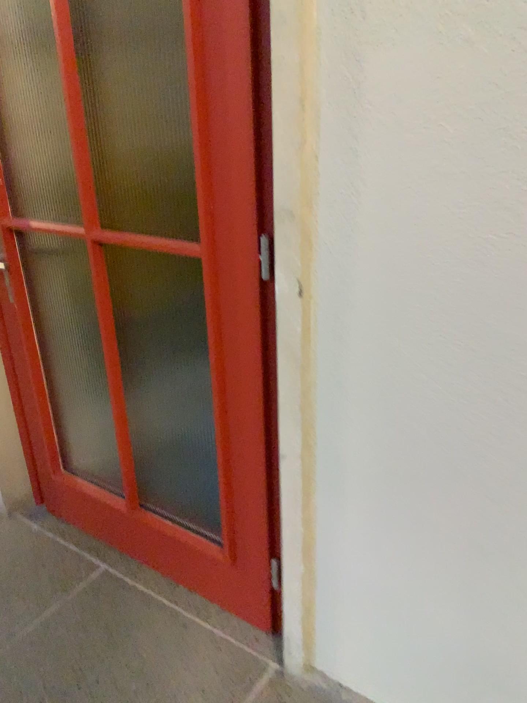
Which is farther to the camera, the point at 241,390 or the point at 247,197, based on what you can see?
the point at 241,390

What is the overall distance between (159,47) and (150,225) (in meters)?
0.88

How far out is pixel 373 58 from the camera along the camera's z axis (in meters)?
0.90

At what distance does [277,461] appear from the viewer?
1400 millimetres

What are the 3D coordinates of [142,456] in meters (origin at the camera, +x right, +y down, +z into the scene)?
(-0.49, 0.46, 2.40)

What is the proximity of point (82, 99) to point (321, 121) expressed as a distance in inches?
29.4

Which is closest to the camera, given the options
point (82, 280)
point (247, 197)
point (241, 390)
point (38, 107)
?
point (247, 197)

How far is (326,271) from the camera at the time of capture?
1078mm

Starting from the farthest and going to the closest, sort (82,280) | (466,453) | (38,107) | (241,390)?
(82,280)
(38,107)
(241,390)
(466,453)

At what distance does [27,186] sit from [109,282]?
1.21 m

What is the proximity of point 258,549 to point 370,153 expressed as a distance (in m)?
1.07

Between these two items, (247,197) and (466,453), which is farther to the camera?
(247,197)

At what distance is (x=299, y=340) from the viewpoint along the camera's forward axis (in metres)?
1.13

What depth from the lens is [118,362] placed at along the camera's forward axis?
8.75 feet

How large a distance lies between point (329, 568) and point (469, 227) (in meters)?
0.84

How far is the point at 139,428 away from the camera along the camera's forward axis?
8.09ft

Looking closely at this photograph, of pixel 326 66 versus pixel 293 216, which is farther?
pixel 293 216

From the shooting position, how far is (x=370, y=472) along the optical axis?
118 centimetres

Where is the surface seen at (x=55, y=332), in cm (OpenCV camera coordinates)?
(-74, -4, 209)

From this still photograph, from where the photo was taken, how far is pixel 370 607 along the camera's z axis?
1.31m

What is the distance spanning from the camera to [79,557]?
1.98 meters

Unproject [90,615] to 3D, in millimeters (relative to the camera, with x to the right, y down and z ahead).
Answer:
(-516, 814, 1749)

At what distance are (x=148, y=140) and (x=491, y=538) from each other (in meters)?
2.61
